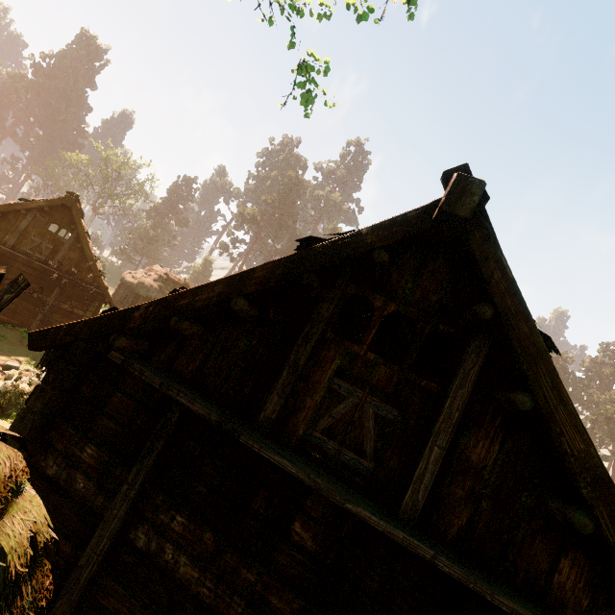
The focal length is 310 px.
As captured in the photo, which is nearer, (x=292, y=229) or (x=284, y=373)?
(x=284, y=373)

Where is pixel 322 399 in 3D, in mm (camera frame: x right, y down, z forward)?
(209, 1286, 4309)

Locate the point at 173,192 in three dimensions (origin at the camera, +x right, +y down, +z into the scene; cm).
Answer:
(-2715, -2326, 6228)

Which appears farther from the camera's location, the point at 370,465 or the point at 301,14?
the point at 301,14

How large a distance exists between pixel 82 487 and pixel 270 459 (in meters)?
2.65

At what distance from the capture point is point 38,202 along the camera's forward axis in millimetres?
16703

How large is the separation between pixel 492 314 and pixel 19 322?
22865 mm

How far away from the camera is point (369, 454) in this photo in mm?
4031

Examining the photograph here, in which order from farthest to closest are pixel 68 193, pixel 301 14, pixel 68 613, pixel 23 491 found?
pixel 68 193
pixel 301 14
pixel 68 613
pixel 23 491

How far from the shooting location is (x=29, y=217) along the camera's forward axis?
1691cm

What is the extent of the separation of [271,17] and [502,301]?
19.4ft

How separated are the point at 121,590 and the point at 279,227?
60898 millimetres

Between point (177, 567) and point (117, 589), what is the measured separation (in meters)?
0.80

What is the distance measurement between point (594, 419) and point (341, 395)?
6424cm

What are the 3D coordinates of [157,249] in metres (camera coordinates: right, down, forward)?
(-29.71, -11.49, 60.75)

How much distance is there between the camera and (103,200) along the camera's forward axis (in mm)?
62594

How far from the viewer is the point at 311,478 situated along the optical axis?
358 cm

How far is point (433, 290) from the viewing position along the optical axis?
4.39 meters

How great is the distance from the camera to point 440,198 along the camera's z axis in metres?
4.16

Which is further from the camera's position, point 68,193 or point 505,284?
point 68,193

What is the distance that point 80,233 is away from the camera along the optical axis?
18.0 m

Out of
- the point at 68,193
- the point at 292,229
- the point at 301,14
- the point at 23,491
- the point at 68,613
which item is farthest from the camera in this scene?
the point at 292,229

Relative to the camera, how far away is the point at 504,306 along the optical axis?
3.65 meters
